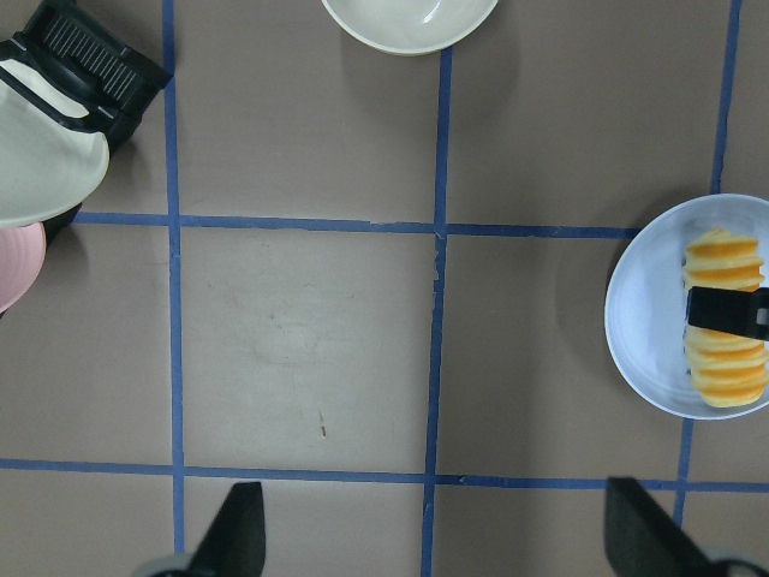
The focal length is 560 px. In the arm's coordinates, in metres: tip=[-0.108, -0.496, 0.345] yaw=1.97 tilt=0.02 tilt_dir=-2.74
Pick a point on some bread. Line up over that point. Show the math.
Bread: at (727, 363)
Spot straight below the gripper: (404, 317)
Error right in the image ≈ 0.271 m
Error up in the image ≈ -0.039 m
Image right, in the arm's axes = (cos(yaw), sin(yaw)) = (cos(1.97), sin(1.97)) = (-0.389, 0.921)
Image up, in the arm's axes = (-sin(yaw), cos(yaw)) = (-0.921, -0.389)
Move = error right × image right + error up × image up = 0.271 × (-0.389, 0.921) + (-0.039) × (-0.921, -0.389) = (-0.070, 0.265) m
Target = tip + move = (-0.108, -0.496) + (-0.070, 0.265) = (-0.178, -0.231) m
Distance to move = √((-0.070)² + 0.265²) = 0.274 m
Lined up already (within 0.02 m)? 0.274 ≥ 0.02, so no
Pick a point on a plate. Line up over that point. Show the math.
Plate: at (644, 313)
Spot straight below the gripper: (404, 317)
Error right in the image ≈ 0.219 m
Error up in the image ≈ -0.001 m
Image right, in the arm's axes = (cos(yaw), sin(yaw)) = (cos(1.97), sin(1.97)) = (-0.389, 0.921)
Image up, in the arm's axes = (-sin(yaw), cos(yaw)) = (-0.921, -0.389)
Move = error right × image right + error up × image up = 0.219 × (-0.389, 0.921) + (-0.001) × (-0.921, -0.389) = (-0.084, 0.202) m
Target = tip + move = (-0.108, -0.496) + (-0.084, 0.202) = (-0.192, -0.294) m
Distance to move = √((-0.084)² + 0.202²) = 0.219 m
Lined up already (within 0.02 m)? 0.219 ≥ 0.02, so no
